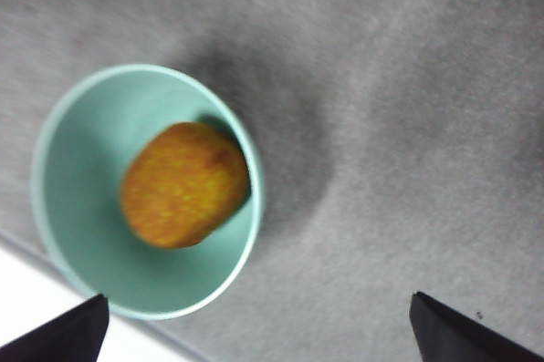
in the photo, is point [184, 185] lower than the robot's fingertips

No.

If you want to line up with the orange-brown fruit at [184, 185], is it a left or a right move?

For the orange-brown fruit at [184, 185], it's left.

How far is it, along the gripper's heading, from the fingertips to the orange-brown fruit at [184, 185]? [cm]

The orange-brown fruit at [184, 185] is 8.3 centimetres ahead.

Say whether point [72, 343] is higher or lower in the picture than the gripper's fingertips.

Point [72, 343] is lower in the picture.

